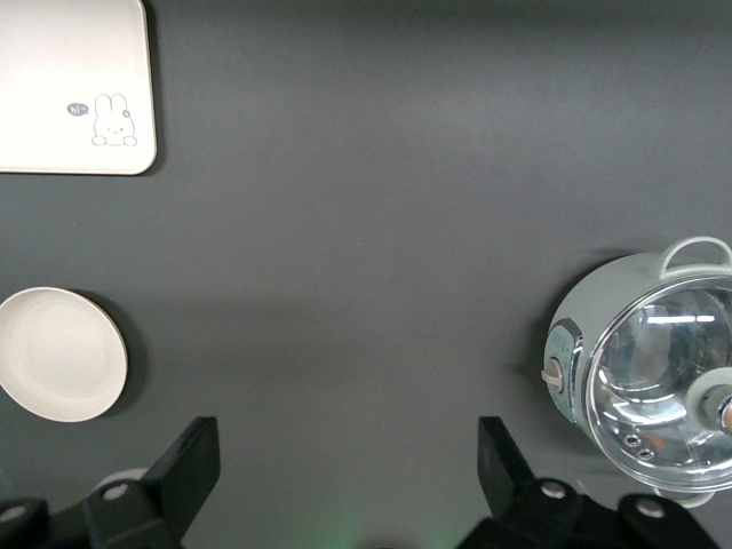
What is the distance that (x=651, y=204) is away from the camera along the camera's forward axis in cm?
54.2

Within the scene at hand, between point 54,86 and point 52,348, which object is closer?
point 54,86

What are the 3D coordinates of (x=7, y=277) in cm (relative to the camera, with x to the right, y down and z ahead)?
(-50.7, 0.2, 61.4)

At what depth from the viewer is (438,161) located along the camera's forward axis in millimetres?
547

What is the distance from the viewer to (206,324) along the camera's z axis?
611 mm

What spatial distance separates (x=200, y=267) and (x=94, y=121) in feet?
0.737

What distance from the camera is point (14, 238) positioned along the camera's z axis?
1.974ft

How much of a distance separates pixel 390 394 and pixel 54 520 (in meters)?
0.535

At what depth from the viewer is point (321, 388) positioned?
0.622 metres

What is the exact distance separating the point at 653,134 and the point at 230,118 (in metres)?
0.515

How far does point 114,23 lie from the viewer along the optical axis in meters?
0.532

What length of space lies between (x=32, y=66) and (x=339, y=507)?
72.5cm

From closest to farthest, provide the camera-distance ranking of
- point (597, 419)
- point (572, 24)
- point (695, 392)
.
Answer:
point (695, 392)
point (597, 419)
point (572, 24)

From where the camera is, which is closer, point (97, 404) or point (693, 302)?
point (693, 302)

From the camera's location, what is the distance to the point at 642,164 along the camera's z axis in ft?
1.748

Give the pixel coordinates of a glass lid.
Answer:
(645, 388)

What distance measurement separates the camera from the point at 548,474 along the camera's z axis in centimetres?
63.0

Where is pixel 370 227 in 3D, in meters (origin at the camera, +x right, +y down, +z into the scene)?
(0.001, -0.063, 0.569)
